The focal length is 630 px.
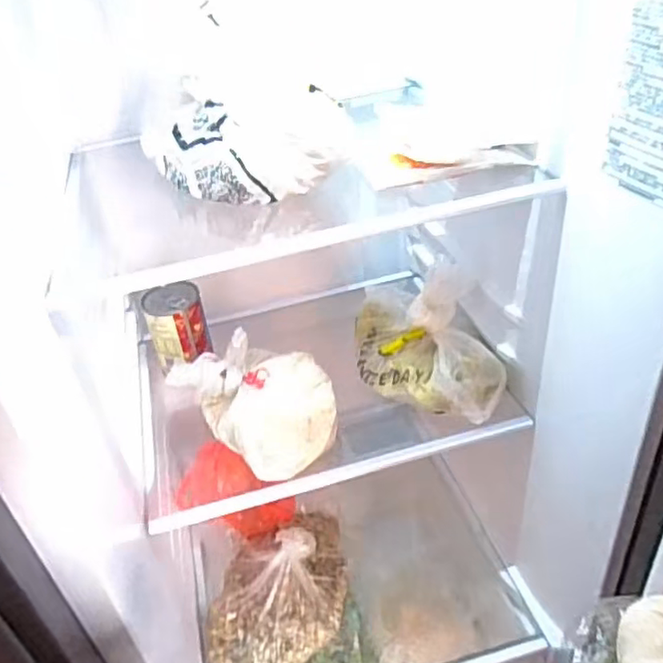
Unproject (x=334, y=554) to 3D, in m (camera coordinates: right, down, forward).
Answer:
(0.003, 0.310, 0.889)

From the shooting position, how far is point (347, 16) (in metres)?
0.747

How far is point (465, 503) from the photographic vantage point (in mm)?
950

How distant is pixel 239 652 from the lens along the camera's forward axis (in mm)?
771

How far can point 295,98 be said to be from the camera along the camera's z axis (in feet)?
2.023

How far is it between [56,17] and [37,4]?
0.90 inches

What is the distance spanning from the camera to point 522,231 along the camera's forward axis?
63.2 centimetres

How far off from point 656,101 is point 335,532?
698 mm

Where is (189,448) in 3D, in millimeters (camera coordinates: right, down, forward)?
(-223, 183, 987)

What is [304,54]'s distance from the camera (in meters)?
0.759

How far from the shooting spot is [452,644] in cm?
92.6

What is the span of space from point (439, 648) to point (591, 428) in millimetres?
477

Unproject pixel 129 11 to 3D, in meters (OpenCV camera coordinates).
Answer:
(-0.229, -0.362, 0.699)

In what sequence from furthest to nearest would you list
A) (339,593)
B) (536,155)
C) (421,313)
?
1. (339,593)
2. (421,313)
3. (536,155)

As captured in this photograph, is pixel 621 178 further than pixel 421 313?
No

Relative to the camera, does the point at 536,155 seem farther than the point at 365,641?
No

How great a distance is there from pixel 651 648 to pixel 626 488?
17.8 cm

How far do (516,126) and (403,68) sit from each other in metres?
0.243

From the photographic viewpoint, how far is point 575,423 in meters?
0.637

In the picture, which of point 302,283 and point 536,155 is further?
point 302,283

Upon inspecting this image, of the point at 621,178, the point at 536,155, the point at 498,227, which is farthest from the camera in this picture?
the point at 498,227

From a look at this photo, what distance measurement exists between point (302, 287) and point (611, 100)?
527 millimetres

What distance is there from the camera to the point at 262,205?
56.8 centimetres
